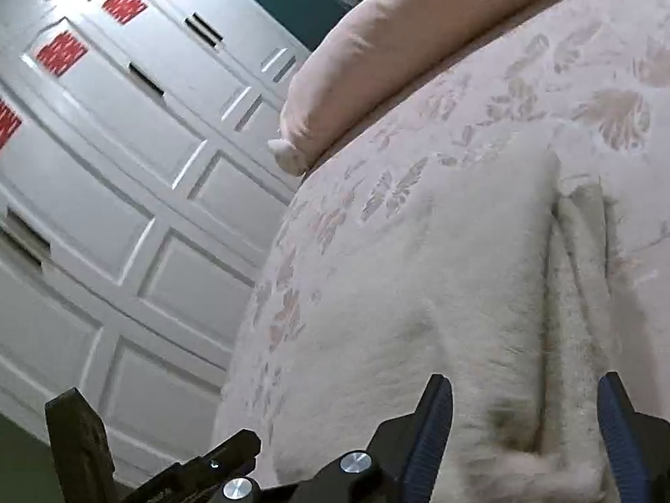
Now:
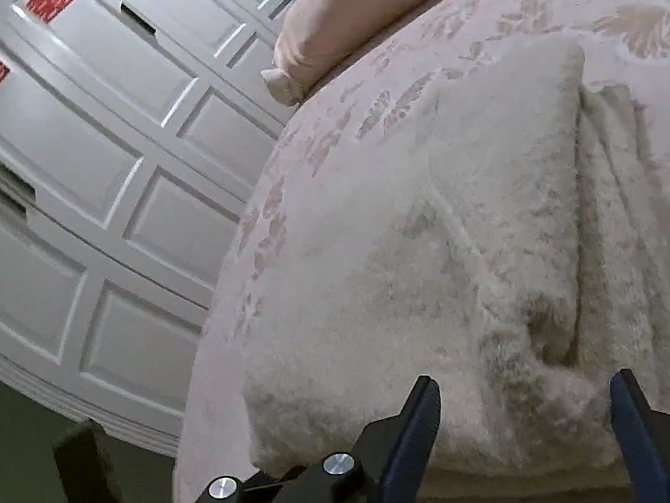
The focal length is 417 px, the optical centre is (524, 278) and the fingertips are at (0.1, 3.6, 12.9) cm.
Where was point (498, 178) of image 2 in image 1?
[479, 293]
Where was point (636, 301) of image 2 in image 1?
[586, 392]
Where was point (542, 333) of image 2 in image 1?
[510, 428]
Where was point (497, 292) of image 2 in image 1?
[475, 395]
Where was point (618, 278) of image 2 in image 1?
[572, 375]
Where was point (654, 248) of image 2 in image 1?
[609, 348]
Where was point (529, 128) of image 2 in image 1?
[505, 243]
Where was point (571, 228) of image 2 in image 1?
[535, 341]
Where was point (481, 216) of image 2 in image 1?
[465, 327]
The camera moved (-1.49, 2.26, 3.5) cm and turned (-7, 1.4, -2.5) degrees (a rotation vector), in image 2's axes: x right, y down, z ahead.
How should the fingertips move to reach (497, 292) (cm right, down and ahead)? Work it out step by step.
In image 1: (475, 395)
Lens distortion: too large to triangulate
Estimated depth ≈ 12.8 cm
Right of the camera = (x - centre x) * depth / focal length = (497 - 524) * 12.8 / 417 = -0.8 cm
Down from the camera = (y - centre y) * depth / focal length = (292 - 278) * 12.8 / 417 = 0.4 cm
Offset = (right, down, depth) - fingertips = (-0.8, 0.4, 12.8) - (0.1, 3.6, 12.9) = (-0.9, -3.2, -0.1) cm
Between the fingers? no
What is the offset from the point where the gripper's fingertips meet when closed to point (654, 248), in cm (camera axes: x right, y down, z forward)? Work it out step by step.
In image 1: (609, 348)
Lens distortion: small
With the camera's turn undone = (609, 348) rotated by (7, -1.4, 2.5) degrees = (595, 300)
Disparity in x = 595 - 654 = -59 px
Pixels from centre = 595 - 524 = 71 px
Depth = (focal length * move right - pixels from centre * move ahead) / disparity = (417 * (-1.49) - 71 * 3.5) / (-59) = (-621.33 - 248.5) / (-59) = -869.83 / (-59) = 14.7 cm
Right of the camera ≈ 4.8 cm
Down from the camera ≈ -1.1 cm
Offset = (right, down, depth) - fingertips = (4.8, -1.1, 14.7) - (0.1, 3.6, 12.9) = (4.7, -4.7, 1.8) cm
Between the fingers? no
